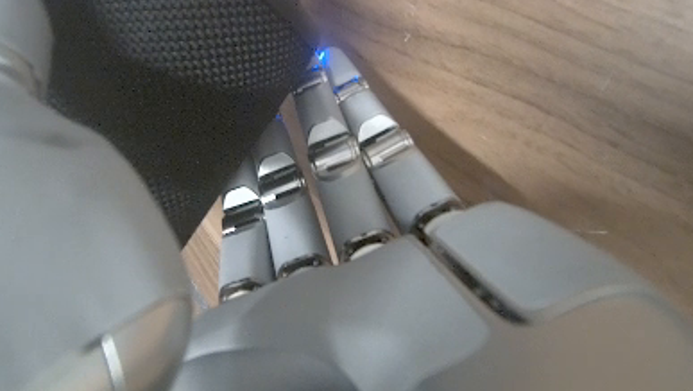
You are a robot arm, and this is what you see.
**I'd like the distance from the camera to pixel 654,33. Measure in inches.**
5.1 inches

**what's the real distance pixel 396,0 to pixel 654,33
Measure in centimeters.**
9.4 centimeters

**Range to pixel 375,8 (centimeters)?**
19.2 centimeters

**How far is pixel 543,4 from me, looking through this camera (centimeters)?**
14.7 centimeters

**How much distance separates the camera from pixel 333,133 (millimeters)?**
117 millimeters

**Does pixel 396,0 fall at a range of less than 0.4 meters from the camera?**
yes

